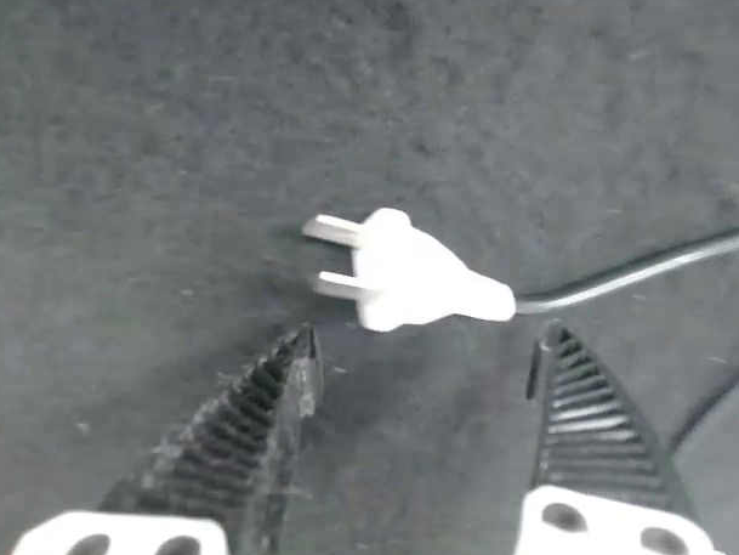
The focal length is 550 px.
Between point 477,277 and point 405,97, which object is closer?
point 405,97

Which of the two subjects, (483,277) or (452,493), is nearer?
(483,277)

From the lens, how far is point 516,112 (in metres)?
0.126

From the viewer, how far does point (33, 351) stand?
0.361 feet

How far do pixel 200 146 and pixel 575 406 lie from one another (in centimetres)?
8.4

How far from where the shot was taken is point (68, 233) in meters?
0.104

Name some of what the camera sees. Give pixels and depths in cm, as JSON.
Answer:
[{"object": "white two-prong plug", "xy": [404, 278], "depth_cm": 12.2}]

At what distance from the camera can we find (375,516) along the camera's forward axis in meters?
0.164

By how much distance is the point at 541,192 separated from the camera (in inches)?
5.41

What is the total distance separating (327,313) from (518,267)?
2.06 inches

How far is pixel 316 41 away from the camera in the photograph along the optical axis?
4.12 inches

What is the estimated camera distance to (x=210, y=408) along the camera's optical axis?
0.099 m

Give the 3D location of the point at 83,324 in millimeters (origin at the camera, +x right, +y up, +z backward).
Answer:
(-58, -10, -111)

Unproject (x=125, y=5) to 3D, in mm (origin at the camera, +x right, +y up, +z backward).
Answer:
(-41, 46, -92)

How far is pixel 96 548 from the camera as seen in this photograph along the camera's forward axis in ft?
0.239

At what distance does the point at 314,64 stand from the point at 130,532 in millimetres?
84

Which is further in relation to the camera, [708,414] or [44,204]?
[708,414]

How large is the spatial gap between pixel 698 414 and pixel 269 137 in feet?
0.608
